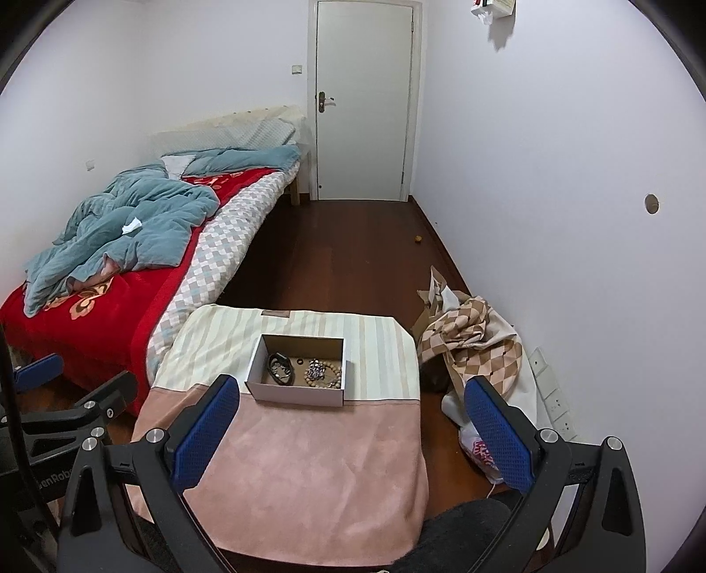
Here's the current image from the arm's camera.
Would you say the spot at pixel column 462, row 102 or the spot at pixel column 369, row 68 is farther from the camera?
Comparing the spot at pixel column 369, row 68 and the spot at pixel column 462, row 102, the more distant object is the spot at pixel column 369, row 68.
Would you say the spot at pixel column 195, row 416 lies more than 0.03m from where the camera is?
Yes
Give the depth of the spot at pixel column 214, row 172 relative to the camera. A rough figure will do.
The camera sees the spot at pixel column 214, row 172 at a depth of 1.69m.
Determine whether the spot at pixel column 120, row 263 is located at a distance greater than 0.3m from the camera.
Yes
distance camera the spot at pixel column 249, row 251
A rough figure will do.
In this image, the depth of the spot at pixel column 249, row 251 is roughly 1.73m.
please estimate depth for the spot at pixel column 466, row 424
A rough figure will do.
Along the camera's viewing axis, the spot at pixel column 466, row 424 is 0.80m out.
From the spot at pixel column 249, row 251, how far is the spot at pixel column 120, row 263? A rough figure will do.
The distance from the spot at pixel column 249, row 251 to the spot at pixel column 120, row 263 is 1.04m.
